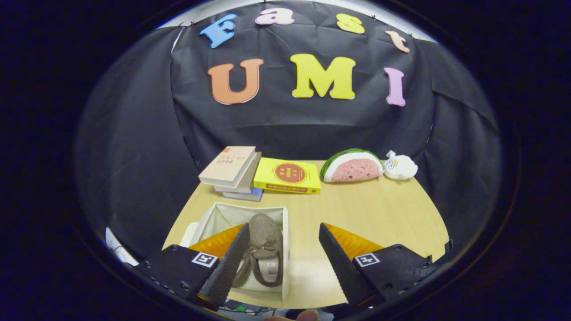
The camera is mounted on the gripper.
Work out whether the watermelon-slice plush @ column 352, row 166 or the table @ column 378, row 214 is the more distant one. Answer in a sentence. The watermelon-slice plush is the farther one.
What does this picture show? A fisheye view of a two-fingered gripper over a wooden table with a shoe in a box, books, a yellow box and plush toys, in front of a black curtain with colourful letters.
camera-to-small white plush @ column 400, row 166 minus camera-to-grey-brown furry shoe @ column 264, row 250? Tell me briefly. Looks like 29.9 centimeters.
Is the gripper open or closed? Open.
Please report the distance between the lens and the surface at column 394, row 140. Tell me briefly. 80.0 centimeters.
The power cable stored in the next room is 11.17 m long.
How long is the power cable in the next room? 11.17 m
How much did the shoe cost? The photo can't tell.
